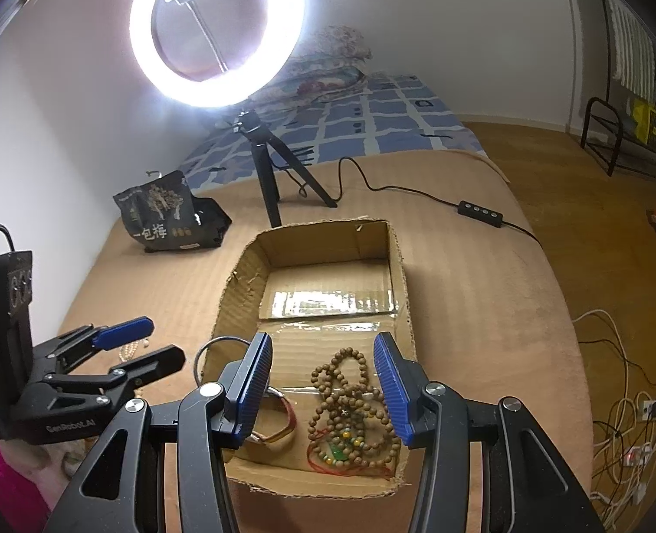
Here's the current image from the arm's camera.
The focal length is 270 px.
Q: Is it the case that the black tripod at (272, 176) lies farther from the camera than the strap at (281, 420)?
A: Yes
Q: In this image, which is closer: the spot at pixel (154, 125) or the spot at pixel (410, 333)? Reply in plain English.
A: The spot at pixel (410, 333) is closer.
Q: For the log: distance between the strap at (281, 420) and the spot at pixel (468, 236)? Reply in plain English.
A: Close to 31.4 centimetres.
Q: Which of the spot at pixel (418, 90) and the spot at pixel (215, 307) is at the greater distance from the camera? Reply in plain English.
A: The more distant is the spot at pixel (418, 90).
